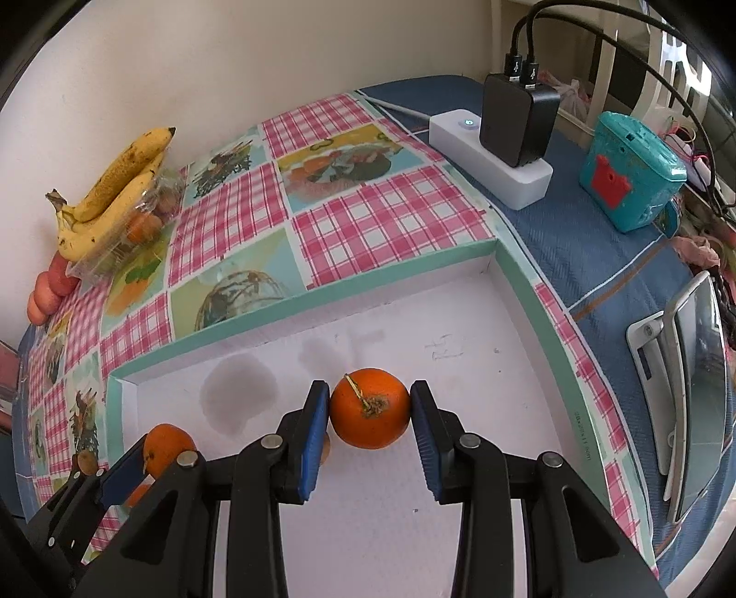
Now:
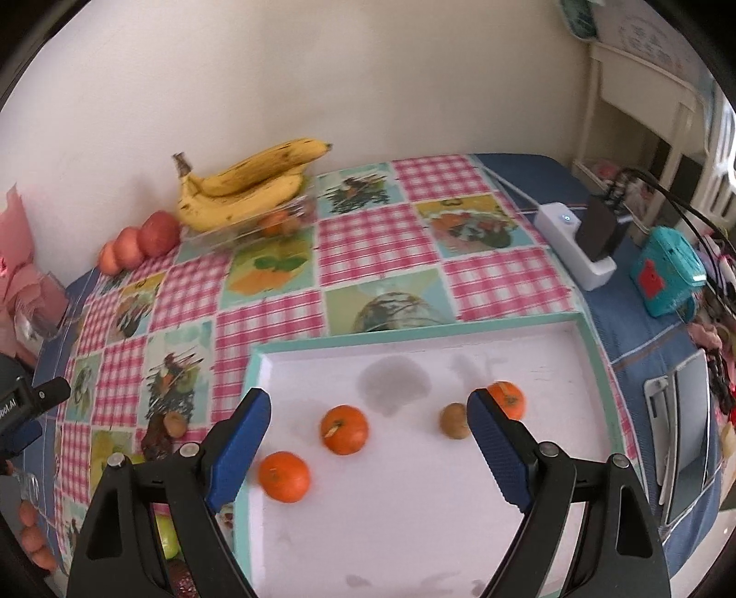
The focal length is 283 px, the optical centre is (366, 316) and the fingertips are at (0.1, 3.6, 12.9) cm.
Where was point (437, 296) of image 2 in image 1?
[283, 263]
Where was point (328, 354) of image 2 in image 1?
[171, 367]
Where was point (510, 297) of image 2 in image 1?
[387, 240]
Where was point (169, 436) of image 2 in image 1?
[86, 475]
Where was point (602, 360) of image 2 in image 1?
[546, 308]
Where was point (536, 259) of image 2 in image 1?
[427, 181]
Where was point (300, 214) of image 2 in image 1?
[149, 212]
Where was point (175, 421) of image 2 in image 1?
[85, 461]
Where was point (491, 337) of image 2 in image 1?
[358, 305]
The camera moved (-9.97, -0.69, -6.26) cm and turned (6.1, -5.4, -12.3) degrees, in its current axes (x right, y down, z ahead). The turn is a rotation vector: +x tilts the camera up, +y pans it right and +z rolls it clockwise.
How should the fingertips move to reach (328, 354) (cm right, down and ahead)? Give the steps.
Same point in image 1: (171, 367)
Lens distortion: too large to triangulate
Estimated depth: about 23.9 cm
Right of the camera = (x - centre x) * depth / focal length = (328 - 366) * 23.9 / 283 = -3.2 cm
Down from the camera = (y - centre y) * depth / focal length = (354 - 316) * 23.9 / 283 = 3.2 cm
From the fingertips = (right, down, depth) - fingertips = (-3.2, 3.2, 23.9) - (0.1, 3.6, 12.9) = (-3.3, -0.4, 11.0) cm
Between the fingers? no
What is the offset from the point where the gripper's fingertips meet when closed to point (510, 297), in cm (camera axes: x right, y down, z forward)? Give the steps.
Same point in image 1: (387, 240)
Lens distortion: too large to triangulate
Estimated depth: about 24.6 cm
Right of the camera: about 13.8 cm
Down from the camera: about -1.8 cm
From the fingertips = (right, down, depth) - fingertips = (13.8, -1.8, 24.6) - (0.1, 3.6, 12.9) = (13.7, -5.4, 11.7) cm
Between the fingers? no
